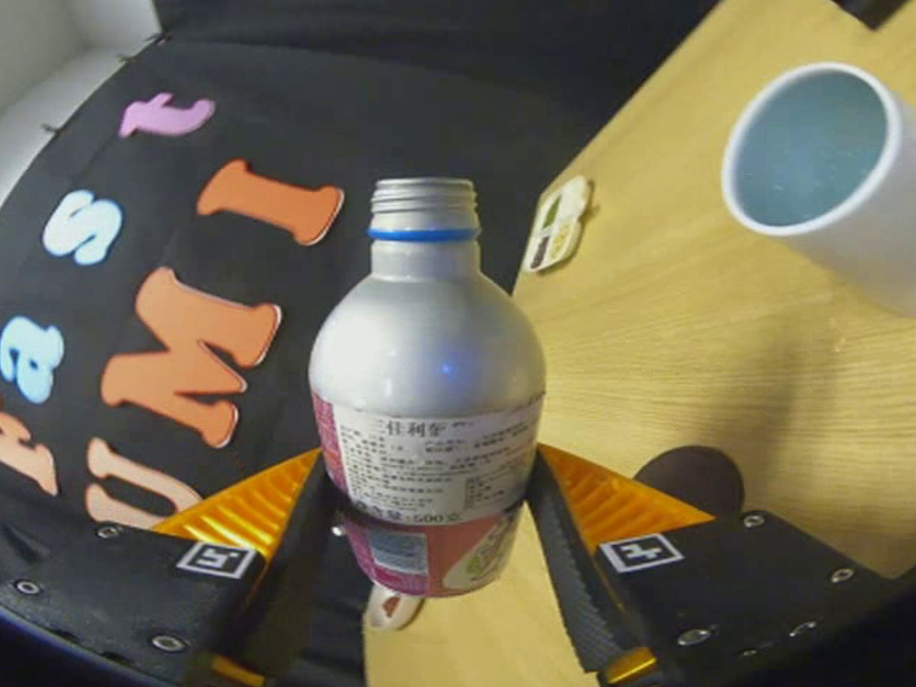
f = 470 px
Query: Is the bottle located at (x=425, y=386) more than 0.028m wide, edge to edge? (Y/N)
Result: Y
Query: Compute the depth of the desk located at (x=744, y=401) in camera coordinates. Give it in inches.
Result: 7
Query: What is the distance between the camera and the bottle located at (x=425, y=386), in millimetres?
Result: 98
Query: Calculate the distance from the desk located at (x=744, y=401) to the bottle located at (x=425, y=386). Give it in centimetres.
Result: 20
